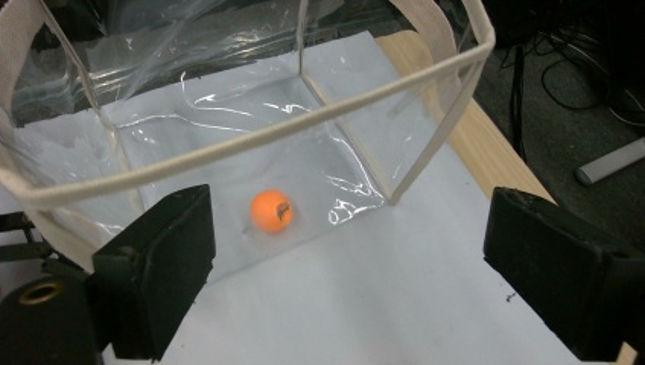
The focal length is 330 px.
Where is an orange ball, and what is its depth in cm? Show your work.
Location: (271, 212)
Edges: (271, 190), (271, 231)
Size in the image = 231 - 190 = 41 px
Real size: about 4.1 cm
Depth = focal length * real size / size in the image = 330 * 4.1 / 41 = 33.0 cm
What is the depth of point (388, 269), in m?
0.333
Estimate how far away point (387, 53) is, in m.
0.461
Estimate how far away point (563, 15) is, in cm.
141.3
